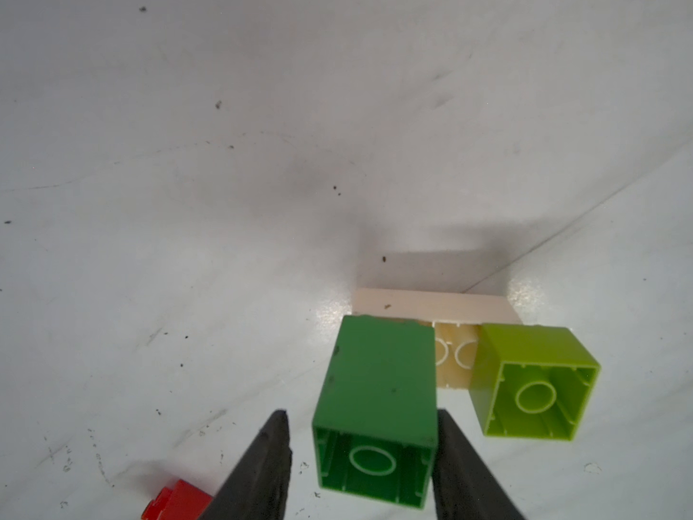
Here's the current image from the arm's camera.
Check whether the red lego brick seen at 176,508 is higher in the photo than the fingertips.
no
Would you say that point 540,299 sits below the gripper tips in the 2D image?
no
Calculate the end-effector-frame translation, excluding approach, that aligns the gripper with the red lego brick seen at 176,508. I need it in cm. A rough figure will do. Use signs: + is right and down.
-10, +12
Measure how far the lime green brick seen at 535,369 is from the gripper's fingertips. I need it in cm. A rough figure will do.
6
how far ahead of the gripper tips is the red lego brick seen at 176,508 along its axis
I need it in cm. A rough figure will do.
4
